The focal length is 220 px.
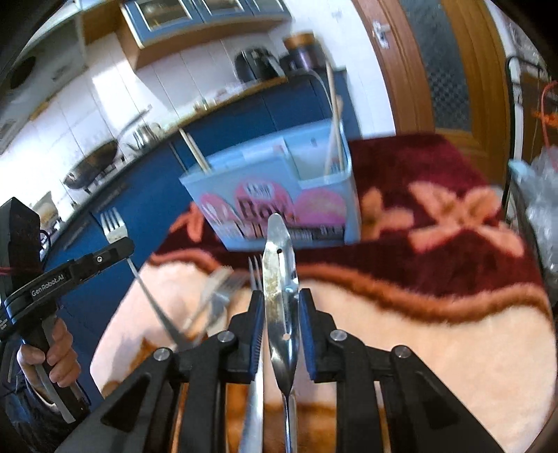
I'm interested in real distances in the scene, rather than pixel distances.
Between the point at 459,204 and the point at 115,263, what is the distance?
0.369 m

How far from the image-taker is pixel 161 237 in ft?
2.385

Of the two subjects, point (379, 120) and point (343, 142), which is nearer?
point (343, 142)

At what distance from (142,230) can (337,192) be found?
73.7cm

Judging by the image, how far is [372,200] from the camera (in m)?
0.251

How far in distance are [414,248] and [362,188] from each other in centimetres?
13.2

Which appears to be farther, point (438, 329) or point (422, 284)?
point (422, 284)

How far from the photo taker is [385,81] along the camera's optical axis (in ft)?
3.024

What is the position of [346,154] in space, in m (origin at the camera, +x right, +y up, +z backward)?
(0.065, 0.085, -0.188)

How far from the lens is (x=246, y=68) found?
920 mm

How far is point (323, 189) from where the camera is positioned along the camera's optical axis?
18.1 centimetres

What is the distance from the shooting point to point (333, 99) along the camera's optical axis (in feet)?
0.535

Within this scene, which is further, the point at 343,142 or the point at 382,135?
the point at 382,135

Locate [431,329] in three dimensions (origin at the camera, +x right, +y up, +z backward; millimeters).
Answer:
(112, -64, -118)

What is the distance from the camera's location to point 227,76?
42.98 inches

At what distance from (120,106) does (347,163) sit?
4.287 feet

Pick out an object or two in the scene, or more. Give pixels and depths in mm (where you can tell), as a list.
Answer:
- blanket [453, 342]
- flat utensil [279, 272]: 127 mm

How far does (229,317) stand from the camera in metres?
0.201
